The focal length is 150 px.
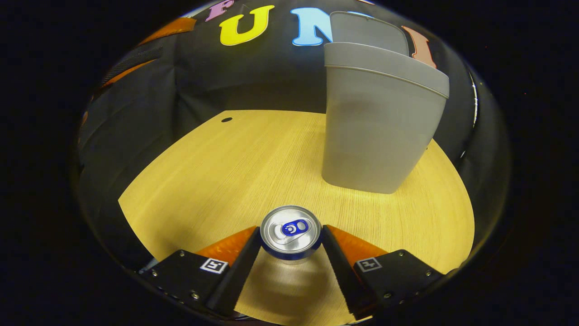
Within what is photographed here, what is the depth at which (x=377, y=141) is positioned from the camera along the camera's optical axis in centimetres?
17.7

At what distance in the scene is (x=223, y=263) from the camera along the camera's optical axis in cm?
6.4

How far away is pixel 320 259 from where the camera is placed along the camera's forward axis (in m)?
0.166

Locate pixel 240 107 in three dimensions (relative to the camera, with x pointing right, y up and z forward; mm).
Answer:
(-262, 348, 657)

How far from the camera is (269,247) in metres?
0.112

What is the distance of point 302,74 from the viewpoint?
451mm

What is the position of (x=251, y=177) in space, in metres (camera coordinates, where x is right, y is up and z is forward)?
(-0.085, -0.026, 0.298)

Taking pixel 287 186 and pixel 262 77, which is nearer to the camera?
pixel 287 186

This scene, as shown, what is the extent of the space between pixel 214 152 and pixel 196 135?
20.1 centimetres

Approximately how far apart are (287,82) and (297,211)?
0.574m

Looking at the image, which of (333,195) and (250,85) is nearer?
(333,195)

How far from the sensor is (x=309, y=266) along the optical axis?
0.523 ft

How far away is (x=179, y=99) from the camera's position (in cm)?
57.4

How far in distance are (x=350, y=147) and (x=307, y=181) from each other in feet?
0.400

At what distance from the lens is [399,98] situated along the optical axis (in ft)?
0.380

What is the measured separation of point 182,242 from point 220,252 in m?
0.194

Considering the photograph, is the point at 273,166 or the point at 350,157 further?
the point at 273,166

